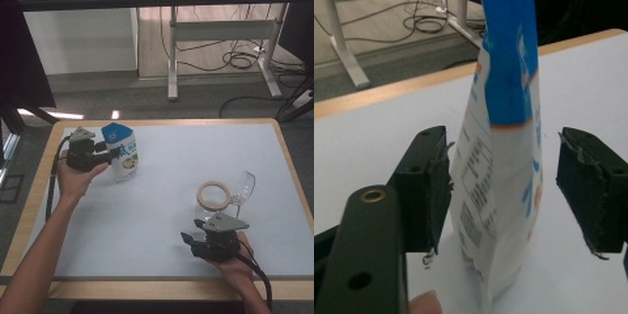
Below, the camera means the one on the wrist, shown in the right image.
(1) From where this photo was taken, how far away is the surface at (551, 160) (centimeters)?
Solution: I'd say 27.6 cm.
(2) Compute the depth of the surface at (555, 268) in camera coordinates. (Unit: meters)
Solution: The surface at (555, 268) sits about 0.204 m away.
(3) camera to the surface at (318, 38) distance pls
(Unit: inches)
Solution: Estimated at 63.6 in.
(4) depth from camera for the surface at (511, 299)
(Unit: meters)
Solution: It's 0.188 m away.
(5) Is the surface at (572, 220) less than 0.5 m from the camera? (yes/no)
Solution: Yes
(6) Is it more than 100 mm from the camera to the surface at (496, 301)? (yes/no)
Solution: Yes
